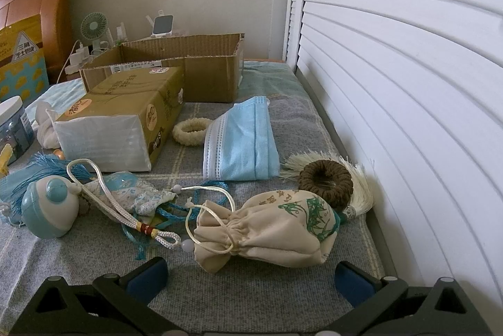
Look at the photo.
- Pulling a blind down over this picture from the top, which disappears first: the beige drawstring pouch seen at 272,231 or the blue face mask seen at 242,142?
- the blue face mask
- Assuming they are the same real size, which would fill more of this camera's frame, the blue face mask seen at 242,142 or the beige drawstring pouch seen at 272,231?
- the beige drawstring pouch
